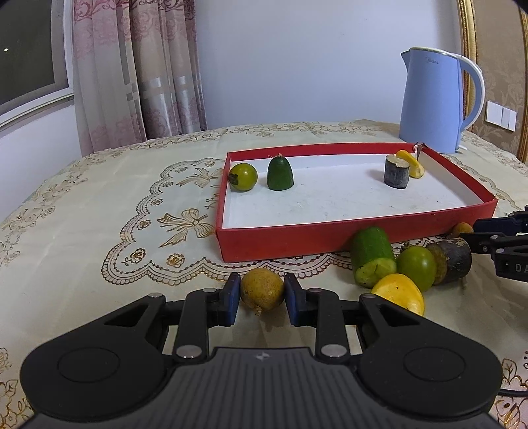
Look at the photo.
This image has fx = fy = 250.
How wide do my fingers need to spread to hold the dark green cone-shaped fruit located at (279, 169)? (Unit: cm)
around 3.0 centimeters
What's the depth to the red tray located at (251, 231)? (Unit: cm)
around 18.4 centimeters
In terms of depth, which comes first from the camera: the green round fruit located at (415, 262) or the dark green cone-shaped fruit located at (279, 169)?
the green round fruit
